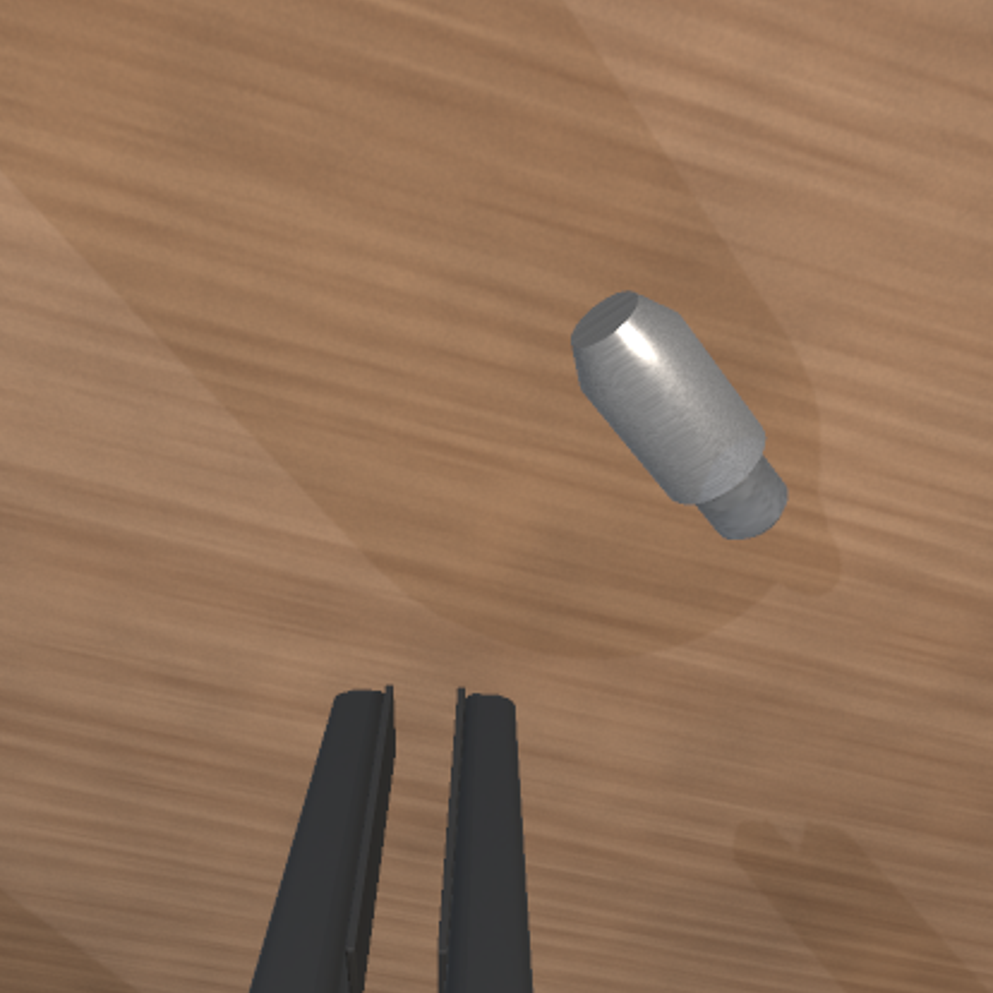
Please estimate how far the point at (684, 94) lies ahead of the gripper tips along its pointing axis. 5.9 centimetres
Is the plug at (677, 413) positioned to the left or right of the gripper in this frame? Right
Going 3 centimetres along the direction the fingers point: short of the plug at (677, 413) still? Yes
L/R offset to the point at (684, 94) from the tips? 3.4 centimetres to the right
